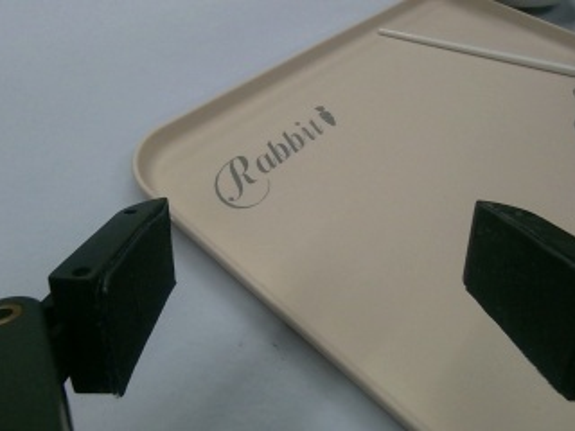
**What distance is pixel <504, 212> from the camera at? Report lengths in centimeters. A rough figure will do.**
The camera is separated from pixel <504, 212> by 9cm.

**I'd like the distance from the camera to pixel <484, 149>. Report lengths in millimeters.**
Seen from the camera, pixel <484, 149> lies at a depth of 253mm.

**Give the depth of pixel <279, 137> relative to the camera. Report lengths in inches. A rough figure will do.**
Pixel <279, 137> sits 9in from the camera.

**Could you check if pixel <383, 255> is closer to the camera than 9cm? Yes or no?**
no

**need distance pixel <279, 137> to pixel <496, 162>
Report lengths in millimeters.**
Measured in 3D, the distance from pixel <279, 137> to pixel <496, 162> is 138mm.

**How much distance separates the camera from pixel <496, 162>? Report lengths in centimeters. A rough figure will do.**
The range from the camera to pixel <496, 162> is 25cm.

